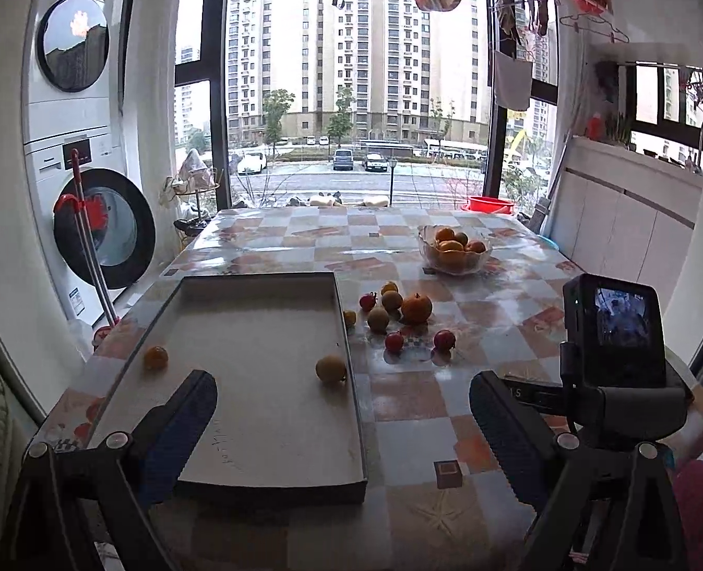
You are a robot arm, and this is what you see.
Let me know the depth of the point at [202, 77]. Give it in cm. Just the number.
145.2
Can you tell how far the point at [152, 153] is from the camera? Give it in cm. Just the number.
144.2
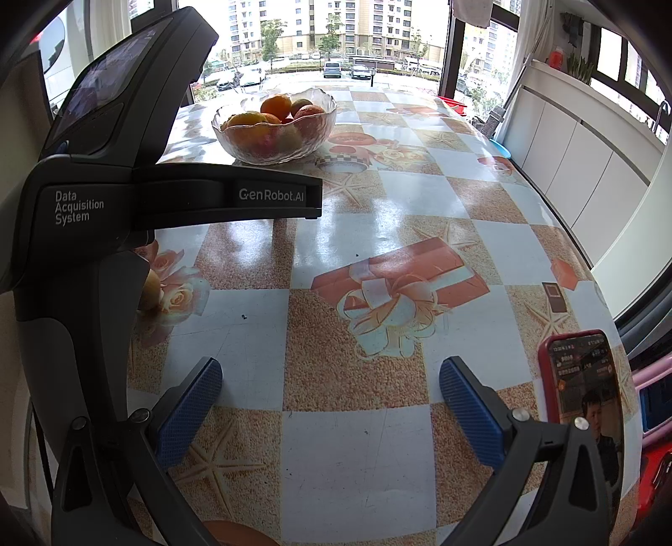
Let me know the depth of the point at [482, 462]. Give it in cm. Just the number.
6.1
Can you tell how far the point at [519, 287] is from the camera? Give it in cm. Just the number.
13.9
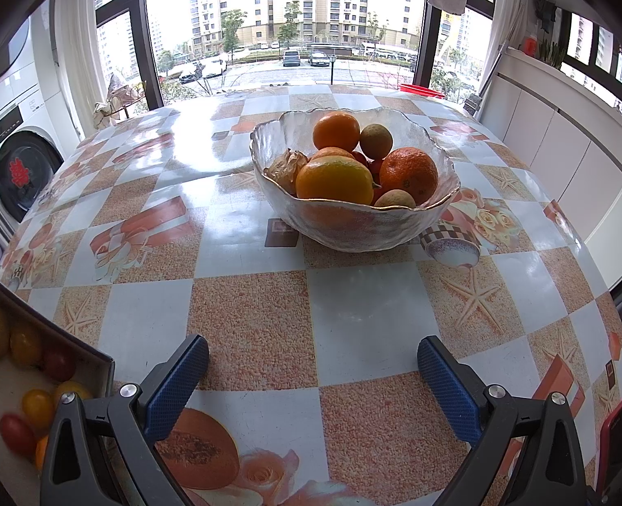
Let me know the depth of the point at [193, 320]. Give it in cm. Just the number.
12.0
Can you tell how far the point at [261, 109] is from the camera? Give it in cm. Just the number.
30.2
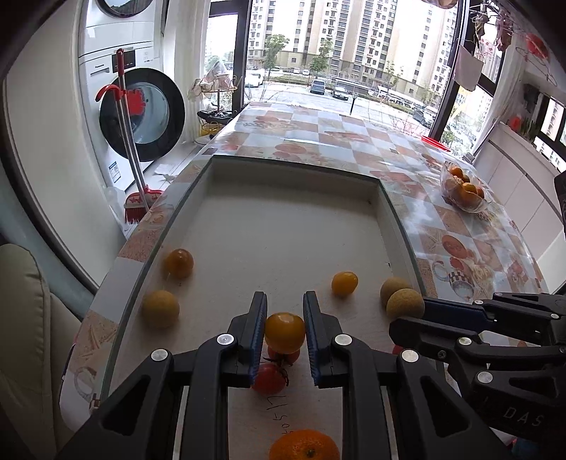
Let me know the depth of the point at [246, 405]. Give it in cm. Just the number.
10.7
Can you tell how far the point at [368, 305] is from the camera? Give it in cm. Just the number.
16.9
